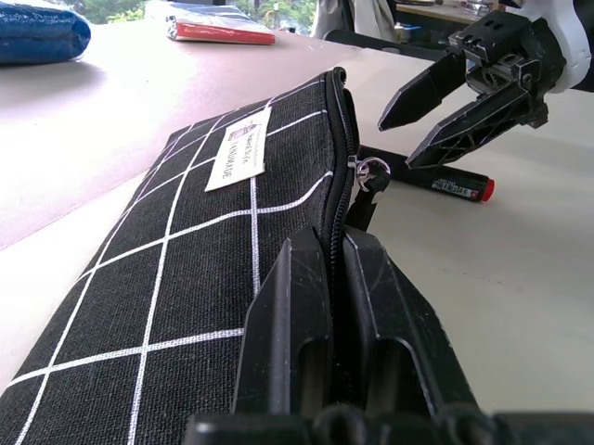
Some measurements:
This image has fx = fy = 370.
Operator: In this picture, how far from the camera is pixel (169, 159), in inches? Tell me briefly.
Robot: In camera coordinates, pixel (169, 159) has a depth of 8.2 inches.
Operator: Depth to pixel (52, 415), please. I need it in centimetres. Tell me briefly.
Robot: The depth of pixel (52, 415) is 10.1 centimetres.
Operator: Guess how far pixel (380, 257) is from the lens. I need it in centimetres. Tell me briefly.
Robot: The distance from the camera to pixel (380, 257) is 7.7 centimetres.
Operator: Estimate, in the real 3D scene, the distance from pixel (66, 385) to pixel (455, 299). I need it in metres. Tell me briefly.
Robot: Pixel (66, 385) and pixel (455, 299) are 0.163 metres apart.
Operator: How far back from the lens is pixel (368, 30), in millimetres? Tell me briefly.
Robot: The z-distance from the camera to pixel (368, 30) is 1178 millimetres.
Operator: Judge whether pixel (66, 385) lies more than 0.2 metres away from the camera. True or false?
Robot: false
